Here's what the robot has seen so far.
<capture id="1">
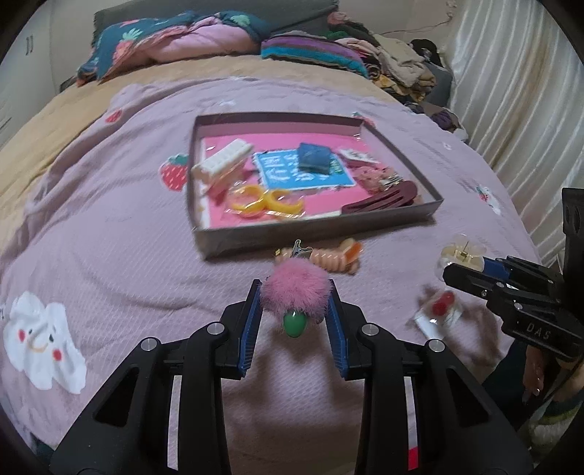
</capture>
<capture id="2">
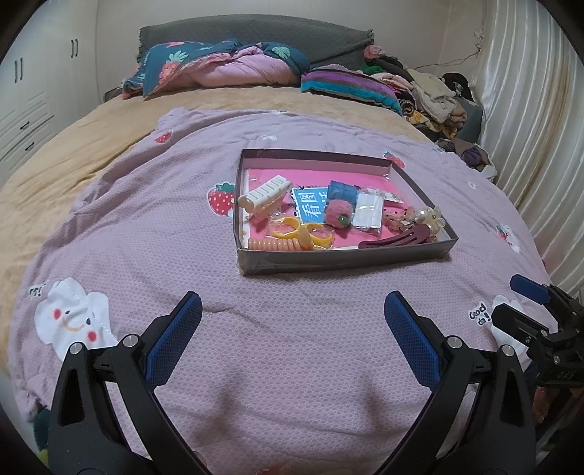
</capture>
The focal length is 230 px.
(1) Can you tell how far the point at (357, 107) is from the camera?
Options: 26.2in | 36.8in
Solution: 36.8in
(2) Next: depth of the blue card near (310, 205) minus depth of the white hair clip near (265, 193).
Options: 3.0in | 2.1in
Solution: 2.1in
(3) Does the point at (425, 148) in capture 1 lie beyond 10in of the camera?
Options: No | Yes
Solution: Yes
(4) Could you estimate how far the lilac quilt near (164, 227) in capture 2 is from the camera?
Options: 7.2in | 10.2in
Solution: 10.2in
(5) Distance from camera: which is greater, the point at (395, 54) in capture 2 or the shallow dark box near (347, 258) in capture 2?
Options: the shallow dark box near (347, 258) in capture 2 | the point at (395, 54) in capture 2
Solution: the point at (395, 54) in capture 2
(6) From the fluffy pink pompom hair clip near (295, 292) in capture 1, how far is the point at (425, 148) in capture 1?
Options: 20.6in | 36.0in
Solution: 20.6in
